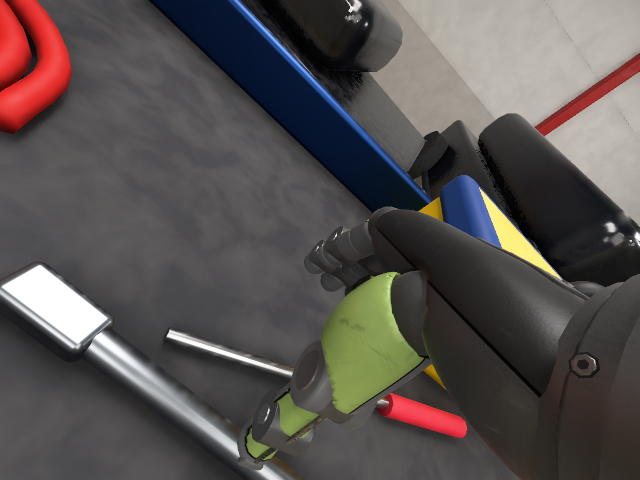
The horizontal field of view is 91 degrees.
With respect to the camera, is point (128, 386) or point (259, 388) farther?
point (259, 388)

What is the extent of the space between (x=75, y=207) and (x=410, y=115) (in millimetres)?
6273

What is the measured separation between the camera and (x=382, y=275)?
0.317 ft

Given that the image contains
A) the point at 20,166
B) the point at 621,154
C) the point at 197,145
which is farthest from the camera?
the point at 621,154

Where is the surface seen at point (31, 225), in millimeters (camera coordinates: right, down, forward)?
(-198, -10, 217)

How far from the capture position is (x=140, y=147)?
31.5 centimetres

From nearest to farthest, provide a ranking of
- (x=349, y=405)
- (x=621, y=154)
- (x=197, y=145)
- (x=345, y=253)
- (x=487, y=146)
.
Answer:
1. (x=349, y=405)
2. (x=345, y=253)
3. (x=197, y=145)
4. (x=487, y=146)
5. (x=621, y=154)

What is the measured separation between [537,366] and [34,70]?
37.4cm

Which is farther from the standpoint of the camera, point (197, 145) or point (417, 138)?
point (417, 138)

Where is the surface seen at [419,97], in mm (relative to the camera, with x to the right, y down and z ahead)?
(1760, -2520, 5596)

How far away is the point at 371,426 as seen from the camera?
1.044 feet

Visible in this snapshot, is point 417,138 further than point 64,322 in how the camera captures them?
Yes

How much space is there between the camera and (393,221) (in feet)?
0.390

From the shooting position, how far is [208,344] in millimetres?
241

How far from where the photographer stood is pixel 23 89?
23.9cm

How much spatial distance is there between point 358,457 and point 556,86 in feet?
21.787

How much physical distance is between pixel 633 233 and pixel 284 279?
220.2cm

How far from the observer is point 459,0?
4750 millimetres

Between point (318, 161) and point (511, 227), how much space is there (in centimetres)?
31.4

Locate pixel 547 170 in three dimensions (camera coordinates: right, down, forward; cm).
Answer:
(170.3, -52.0, 236.8)

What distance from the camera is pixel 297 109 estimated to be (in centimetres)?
50.7

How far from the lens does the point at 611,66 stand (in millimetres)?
4774

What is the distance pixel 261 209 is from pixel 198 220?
0.294 feet
